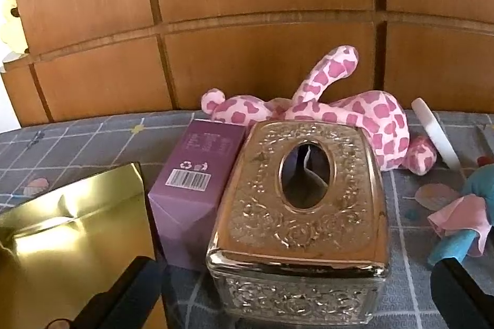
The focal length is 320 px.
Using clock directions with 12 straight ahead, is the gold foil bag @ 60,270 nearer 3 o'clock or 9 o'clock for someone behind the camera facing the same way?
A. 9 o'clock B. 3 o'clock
A.

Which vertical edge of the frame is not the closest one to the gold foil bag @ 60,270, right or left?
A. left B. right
B.

